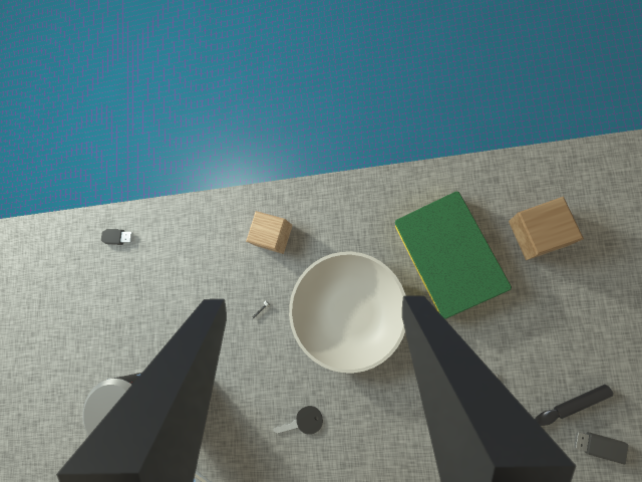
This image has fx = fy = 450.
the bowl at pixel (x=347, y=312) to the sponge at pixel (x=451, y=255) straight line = 11.7 cm
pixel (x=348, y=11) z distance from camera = 120.5 cm
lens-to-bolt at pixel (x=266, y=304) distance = 47.0 cm
